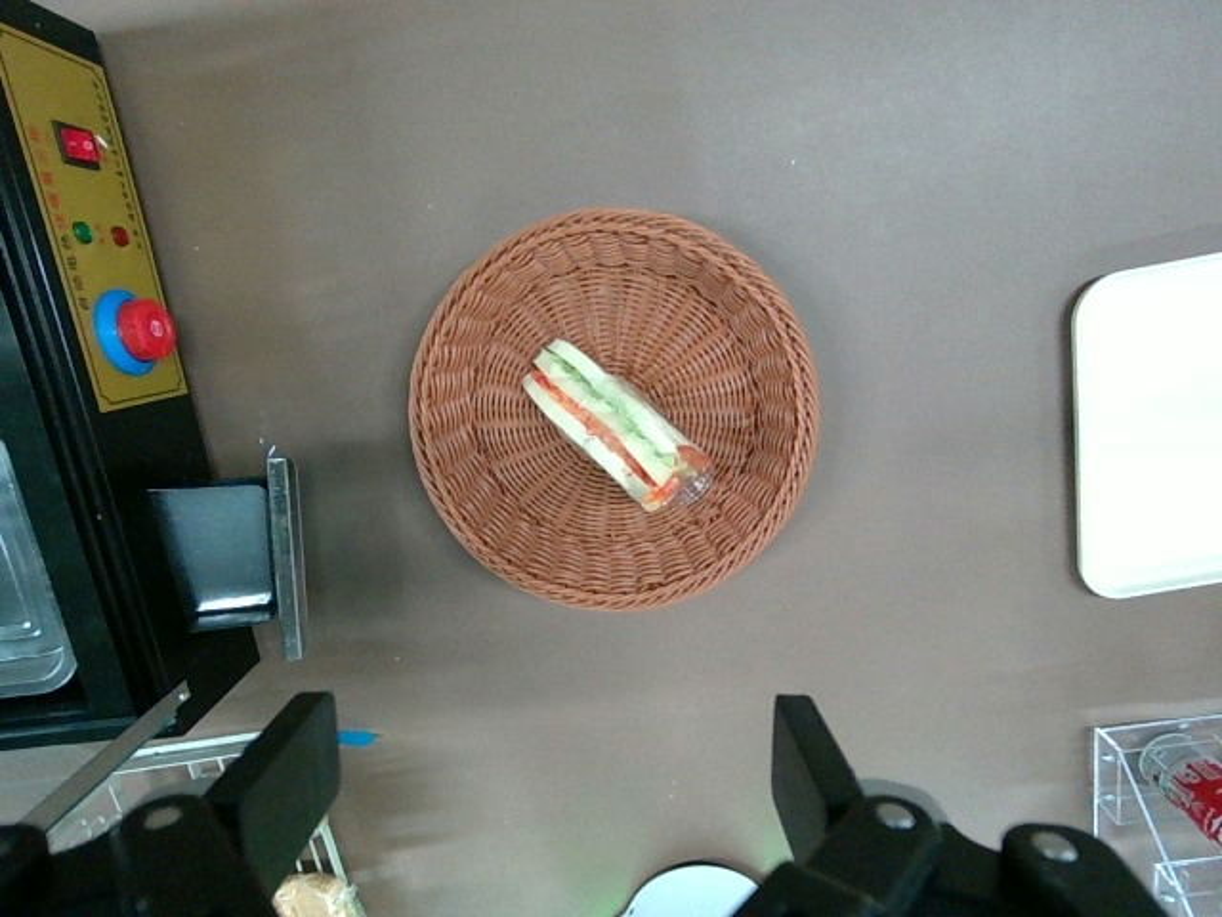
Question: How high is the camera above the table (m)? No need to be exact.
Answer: Around 0.57 m.

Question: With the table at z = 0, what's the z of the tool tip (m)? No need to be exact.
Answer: Around 0.43 m.

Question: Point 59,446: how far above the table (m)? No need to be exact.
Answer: Around 0.15 m.

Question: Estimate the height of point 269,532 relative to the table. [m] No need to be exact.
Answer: Around 0.07 m.

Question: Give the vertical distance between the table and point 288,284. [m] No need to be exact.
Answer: Around 0.00 m.

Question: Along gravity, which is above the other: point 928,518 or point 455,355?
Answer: Point 455,355.

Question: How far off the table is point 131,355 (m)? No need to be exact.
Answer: Around 0.09 m.

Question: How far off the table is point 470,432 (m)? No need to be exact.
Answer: Around 0.02 m.

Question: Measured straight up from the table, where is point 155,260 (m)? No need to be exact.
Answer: Around 0.02 m.

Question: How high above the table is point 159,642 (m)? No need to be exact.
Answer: Around 0.13 m.

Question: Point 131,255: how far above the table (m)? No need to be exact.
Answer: Around 0.05 m.

